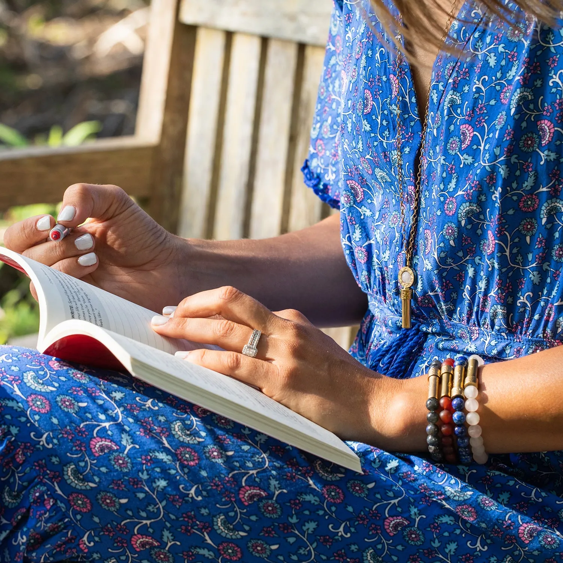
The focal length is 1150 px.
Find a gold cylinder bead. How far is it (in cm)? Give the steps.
Pixel: (406, 307)
Edges: (406, 327), (407, 288)
Apparent size = sqrt((407 - 406)^2 + (327 - 288)^2) = 39 px
Actual size ≈ 2.8 cm
Depth = focal length * actual size / apparent size = 1150 * 2.8 / 39 = 82.6 cm
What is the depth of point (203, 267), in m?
0.867
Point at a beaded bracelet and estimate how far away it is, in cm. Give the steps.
Pixel: (473, 408)
Edges: (470, 356), (479, 463)
Apparent size = sqrt((479 - 470)^2 + (463 - 356)^2) = 107 px
Actual size ≈ 6.5 cm
Depth = focal length * actual size / apparent size = 1150 * 6.5 / 107 = 69.9 cm
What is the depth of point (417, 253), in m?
0.786
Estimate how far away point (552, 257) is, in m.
0.725
